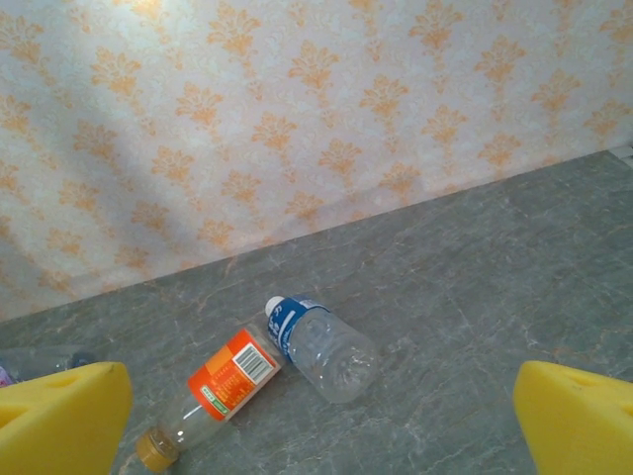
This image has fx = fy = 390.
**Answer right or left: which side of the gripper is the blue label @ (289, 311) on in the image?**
left

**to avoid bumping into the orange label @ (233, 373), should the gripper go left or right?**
right

